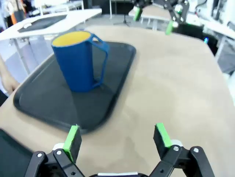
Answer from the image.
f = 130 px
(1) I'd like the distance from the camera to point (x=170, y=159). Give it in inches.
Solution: 3.1in.
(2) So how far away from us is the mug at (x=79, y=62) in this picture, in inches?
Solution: 9.0in.
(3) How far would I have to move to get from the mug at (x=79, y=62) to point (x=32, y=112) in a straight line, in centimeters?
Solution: 15.3cm.
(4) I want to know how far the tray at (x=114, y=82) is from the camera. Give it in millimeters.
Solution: 305mm.
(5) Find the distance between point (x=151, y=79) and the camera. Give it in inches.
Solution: 12.4in.
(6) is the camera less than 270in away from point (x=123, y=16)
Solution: Yes.
